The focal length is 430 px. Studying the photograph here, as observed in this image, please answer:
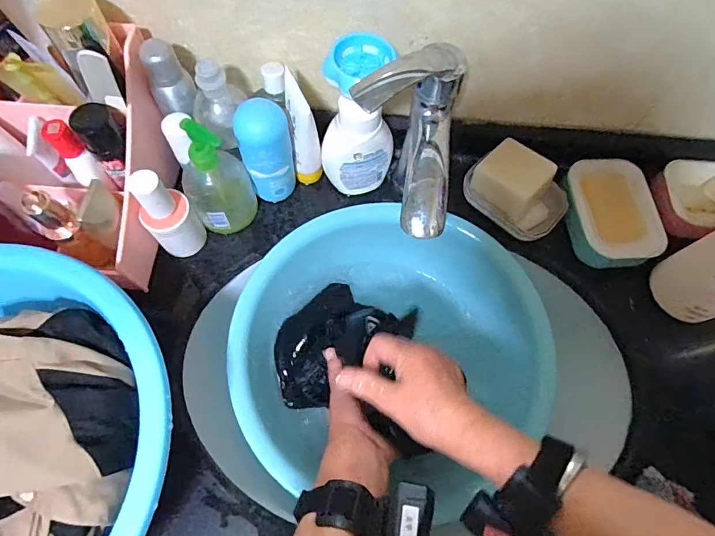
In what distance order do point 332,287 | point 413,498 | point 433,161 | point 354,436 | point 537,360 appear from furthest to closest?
point 332,287 → point 537,360 → point 433,161 → point 354,436 → point 413,498

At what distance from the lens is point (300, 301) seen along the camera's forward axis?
1.842 feet

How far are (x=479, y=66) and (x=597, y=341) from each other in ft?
1.085

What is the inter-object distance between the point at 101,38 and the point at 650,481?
643 mm

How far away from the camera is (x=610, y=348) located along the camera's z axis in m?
0.484

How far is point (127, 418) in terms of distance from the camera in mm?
339

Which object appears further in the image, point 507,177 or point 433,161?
point 507,177

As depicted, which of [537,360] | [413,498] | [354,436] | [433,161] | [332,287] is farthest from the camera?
[332,287]

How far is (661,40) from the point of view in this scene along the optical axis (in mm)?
411

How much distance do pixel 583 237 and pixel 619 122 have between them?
141mm

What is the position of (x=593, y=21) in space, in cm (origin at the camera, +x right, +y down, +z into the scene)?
(21.7, -22.8, 39.7)

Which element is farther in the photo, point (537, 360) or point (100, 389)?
point (537, 360)

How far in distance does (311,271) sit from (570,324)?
0.324 meters

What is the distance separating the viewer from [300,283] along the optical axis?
0.562 metres

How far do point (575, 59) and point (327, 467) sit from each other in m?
0.456

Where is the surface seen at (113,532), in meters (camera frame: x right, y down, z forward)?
(-0.176, 0.190, 0.309)

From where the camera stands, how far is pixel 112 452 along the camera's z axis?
330mm

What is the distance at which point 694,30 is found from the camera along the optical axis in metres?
0.402

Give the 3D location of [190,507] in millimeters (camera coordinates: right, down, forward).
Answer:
(-159, 229, 411)

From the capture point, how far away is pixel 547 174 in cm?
48.3

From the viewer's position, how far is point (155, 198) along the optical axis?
1.344ft

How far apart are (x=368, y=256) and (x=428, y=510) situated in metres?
0.334

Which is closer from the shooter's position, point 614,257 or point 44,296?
point 44,296
